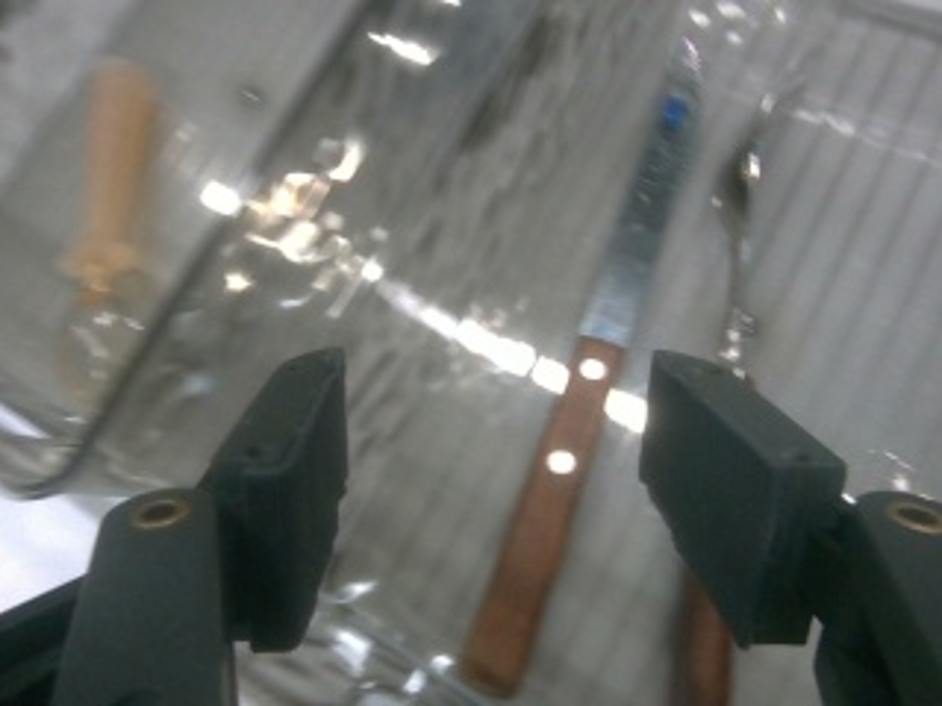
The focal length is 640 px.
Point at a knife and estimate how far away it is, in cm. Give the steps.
Position in the image: (531, 551)
Opposite edges: (568, 361), (616, 378)
Span in the image = sqrt((616 - 568)^2 + (378 - 361)^2) = 51 px
Actual span ≈ 1.4 cm
Distance = focal length * actual span / span in the image = 640 * 1.4 / 51 = 17.6 cm
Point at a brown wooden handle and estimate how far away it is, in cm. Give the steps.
Position in the image: (496, 648)
Opposite edges: (515, 507), (568, 525)
Span in the image = sqrt((568 - 515)^2 + (525 - 507)^2) = 56 px
Actual span ≈ 1.5 cm
Distance = focal length * actual span / span in the image = 640 * 1.5 / 56 = 17.1 cm
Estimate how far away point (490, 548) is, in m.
0.182
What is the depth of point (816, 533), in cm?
6.9
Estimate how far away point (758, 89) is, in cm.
20.6
